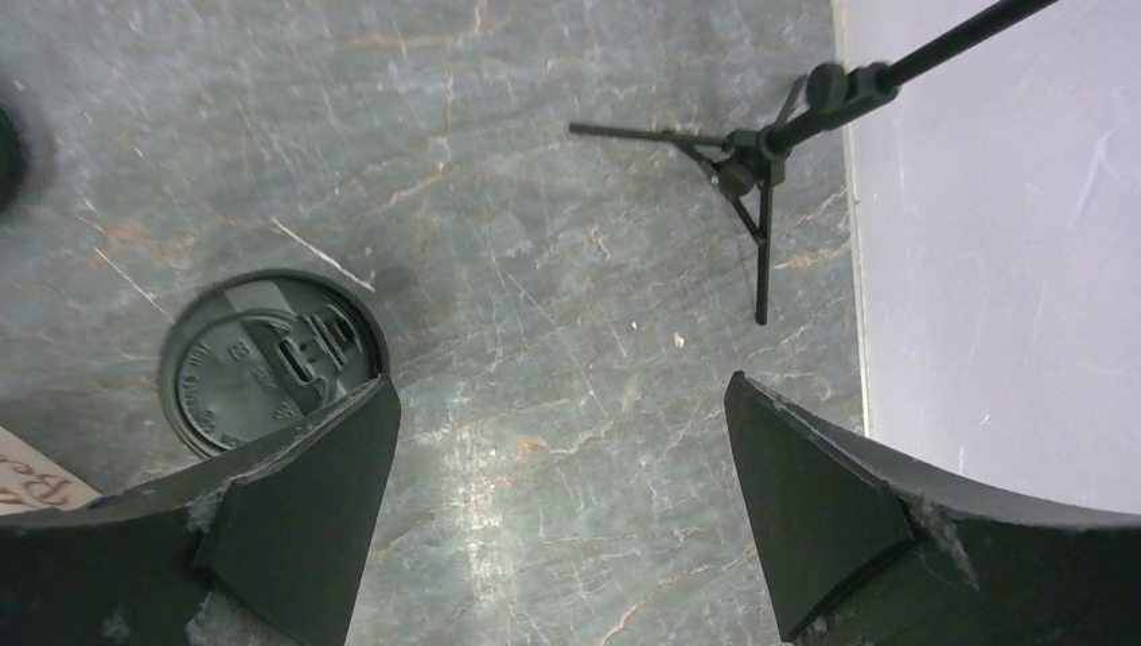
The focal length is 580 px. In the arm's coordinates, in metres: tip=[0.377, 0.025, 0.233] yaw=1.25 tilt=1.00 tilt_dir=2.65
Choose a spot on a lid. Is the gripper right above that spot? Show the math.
Lid: at (275, 349)
Where the gripper would land: (473, 382)
Error right in the picture ≈ -0.091 m
Error up in the picture ≈ 0.015 m
Picture right, in the arm's axes = (cos(yaw), sin(yaw)) = (cos(1.25), sin(1.25)) = (0.315, 0.949)
Picture up, in the arm's axes = (-sin(yaw), cos(yaw)) = (-0.949, 0.315)
Move = error right × picture right + error up × picture up = -0.091 × (0.315, 0.949) + 0.015 × (-0.949, 0.315) = (-0.043, -0.082) m
Goal = tip + move = (0.377, 0.025) + (-0.043, -0.082) = (0.334, -0.057) m
Distance to move = √((-0.043)² + (-0.082)²) = 0.093 m
Lined up (within 0.02 m)? 0.093 ≥ 0.02, so no
